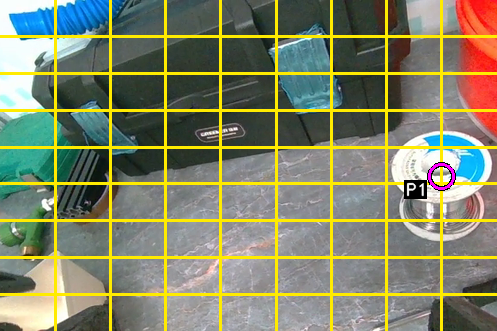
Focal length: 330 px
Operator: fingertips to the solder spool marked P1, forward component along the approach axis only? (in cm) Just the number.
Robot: 15
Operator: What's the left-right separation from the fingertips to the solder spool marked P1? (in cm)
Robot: 12 right
